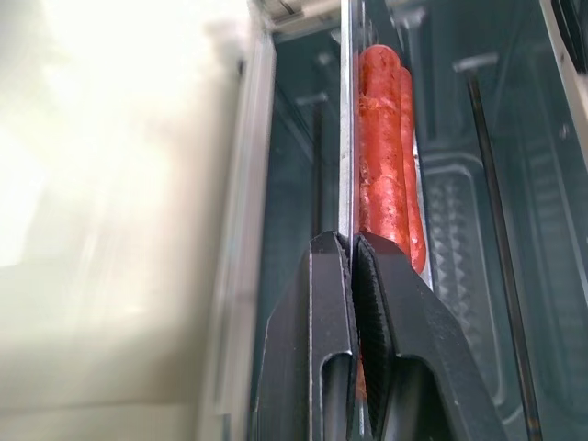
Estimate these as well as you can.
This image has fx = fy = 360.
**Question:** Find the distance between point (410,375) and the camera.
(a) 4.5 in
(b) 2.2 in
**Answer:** (b)

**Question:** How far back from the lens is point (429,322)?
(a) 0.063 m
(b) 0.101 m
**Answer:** (a)

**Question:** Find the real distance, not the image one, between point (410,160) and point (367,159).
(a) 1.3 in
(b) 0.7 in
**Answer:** (b)

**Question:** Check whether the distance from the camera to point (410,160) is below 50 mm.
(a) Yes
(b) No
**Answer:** (b)

